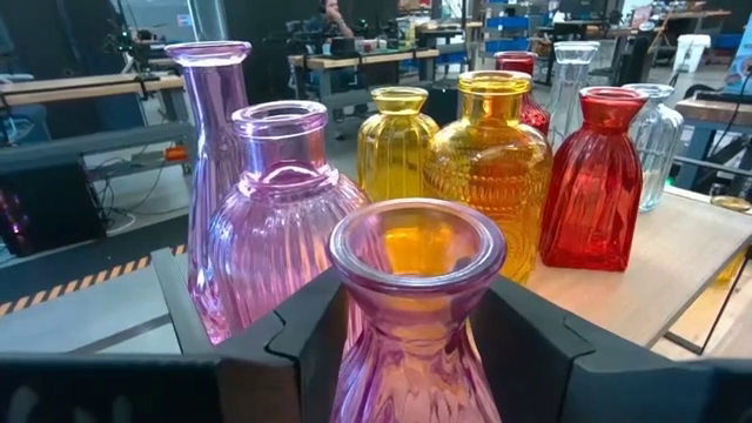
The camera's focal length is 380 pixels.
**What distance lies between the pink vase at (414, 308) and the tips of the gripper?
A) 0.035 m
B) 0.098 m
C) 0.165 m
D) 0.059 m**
A)

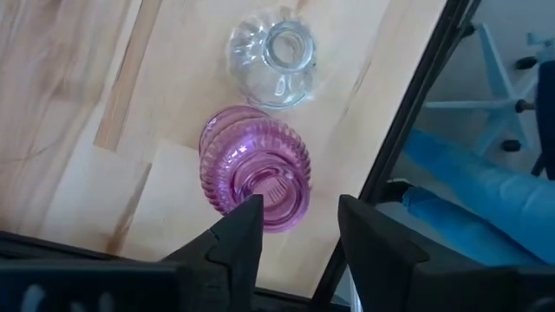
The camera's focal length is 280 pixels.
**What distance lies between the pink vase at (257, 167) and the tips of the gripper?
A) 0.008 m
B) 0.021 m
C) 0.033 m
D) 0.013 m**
C)

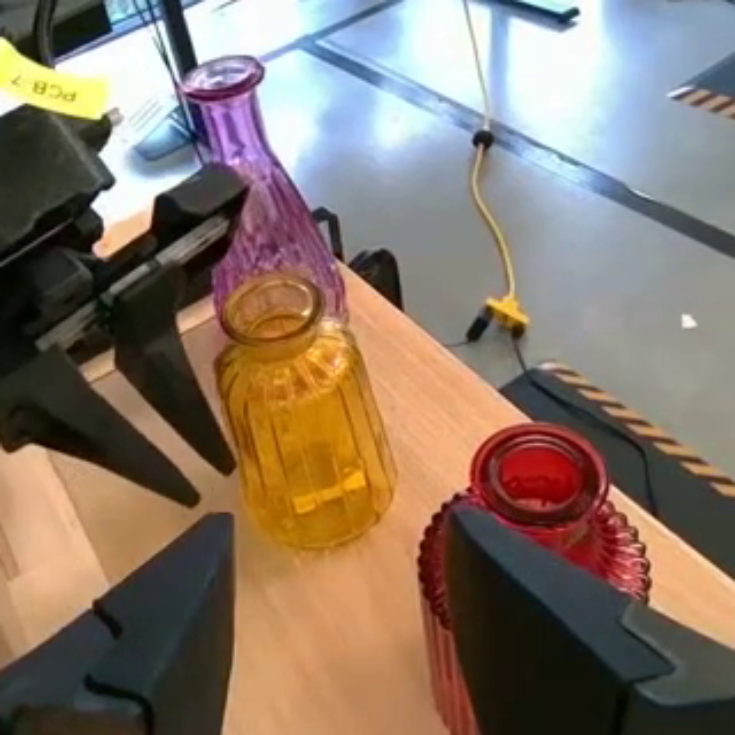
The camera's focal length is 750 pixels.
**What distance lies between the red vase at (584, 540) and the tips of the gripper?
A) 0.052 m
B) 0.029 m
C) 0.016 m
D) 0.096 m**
D)

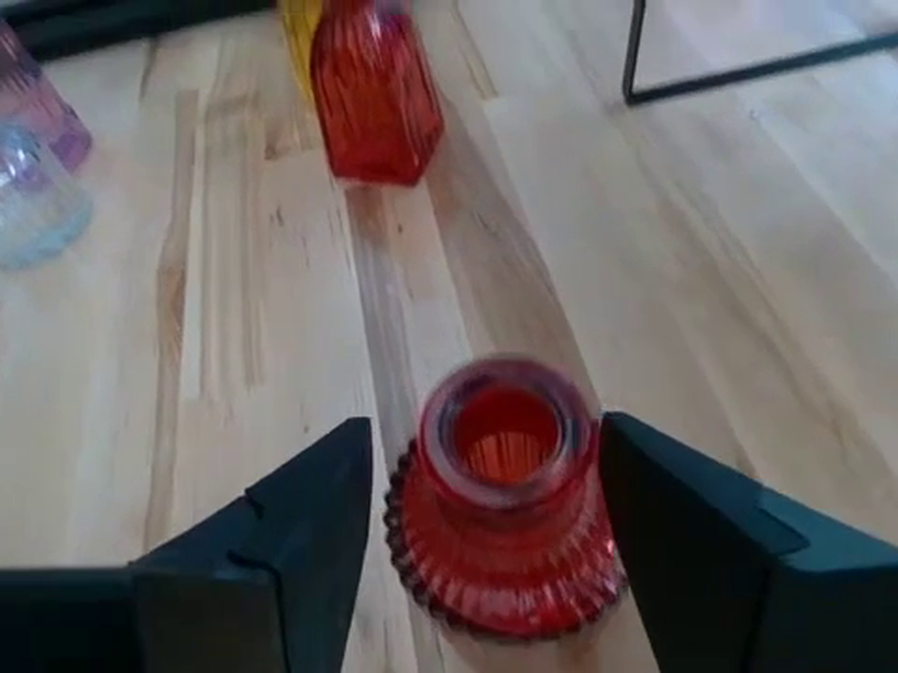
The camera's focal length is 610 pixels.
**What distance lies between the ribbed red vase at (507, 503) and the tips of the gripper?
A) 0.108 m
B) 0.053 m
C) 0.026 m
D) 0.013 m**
D)

